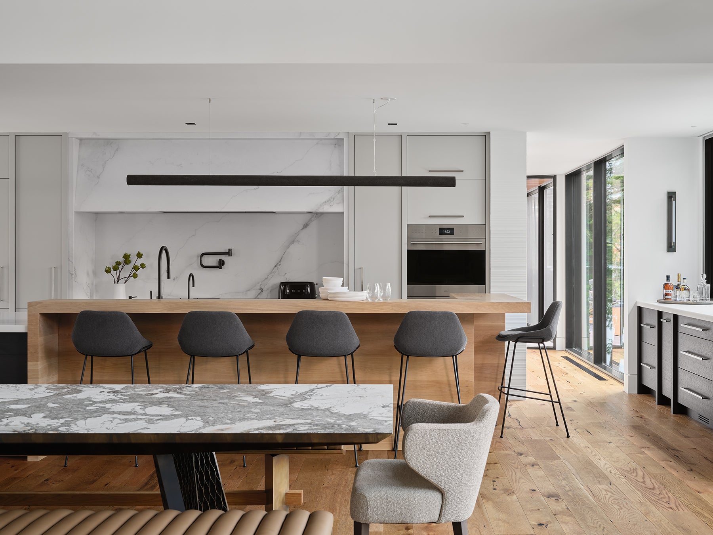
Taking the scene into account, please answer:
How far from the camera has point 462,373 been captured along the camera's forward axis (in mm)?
3820

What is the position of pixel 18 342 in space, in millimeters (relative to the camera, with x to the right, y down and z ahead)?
(-2255, 498, 3752)

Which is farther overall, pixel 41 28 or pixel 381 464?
pixel 41 28

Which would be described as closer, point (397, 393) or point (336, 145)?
point (397, 393)

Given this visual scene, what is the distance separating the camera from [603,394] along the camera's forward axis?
5.32m

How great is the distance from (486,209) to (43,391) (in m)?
4.18

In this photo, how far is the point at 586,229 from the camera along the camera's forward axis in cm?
704

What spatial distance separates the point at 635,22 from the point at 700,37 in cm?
42

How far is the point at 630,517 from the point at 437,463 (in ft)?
5.02

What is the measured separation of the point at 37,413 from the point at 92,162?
167 inches

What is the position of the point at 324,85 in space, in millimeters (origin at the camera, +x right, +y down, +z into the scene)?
(-217, -1244, 3836)

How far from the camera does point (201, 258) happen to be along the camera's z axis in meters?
5.97

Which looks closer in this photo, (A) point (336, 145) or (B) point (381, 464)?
(B) point (381, 464)

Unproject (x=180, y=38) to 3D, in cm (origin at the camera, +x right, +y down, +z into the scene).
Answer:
(-109, -141, 348)

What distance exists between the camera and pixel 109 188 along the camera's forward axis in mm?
5457

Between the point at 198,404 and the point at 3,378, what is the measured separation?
2613 mm

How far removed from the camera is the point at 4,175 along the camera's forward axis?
539 cm

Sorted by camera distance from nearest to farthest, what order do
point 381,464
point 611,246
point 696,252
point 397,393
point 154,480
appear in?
point 381,464 → point 154,480 → point 397,393 → point 696,252 → point 611,246

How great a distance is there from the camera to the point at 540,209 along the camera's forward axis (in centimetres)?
791

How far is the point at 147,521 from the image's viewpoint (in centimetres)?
162

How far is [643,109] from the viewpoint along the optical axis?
14.4ft

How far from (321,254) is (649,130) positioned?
131 inches

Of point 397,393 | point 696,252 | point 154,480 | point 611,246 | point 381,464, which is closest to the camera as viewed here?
point 381,464
